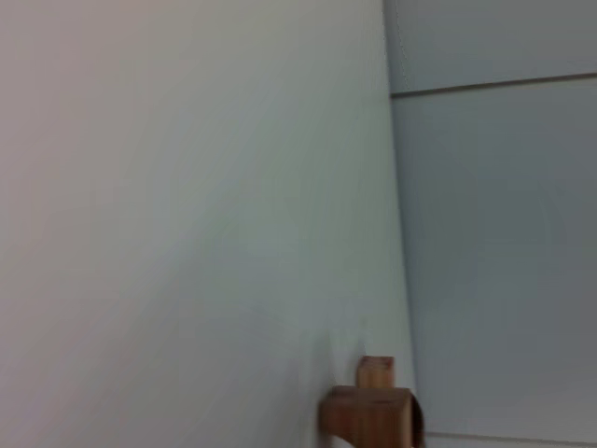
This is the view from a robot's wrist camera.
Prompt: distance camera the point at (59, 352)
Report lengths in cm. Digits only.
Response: 7.3

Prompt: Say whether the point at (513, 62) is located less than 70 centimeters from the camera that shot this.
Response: yes

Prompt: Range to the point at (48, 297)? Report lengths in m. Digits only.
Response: 0.072

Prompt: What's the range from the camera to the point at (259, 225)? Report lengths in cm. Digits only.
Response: 14.7

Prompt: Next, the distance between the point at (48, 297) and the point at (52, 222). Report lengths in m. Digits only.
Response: 0.009

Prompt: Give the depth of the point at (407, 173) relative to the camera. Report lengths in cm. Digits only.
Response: 47.5

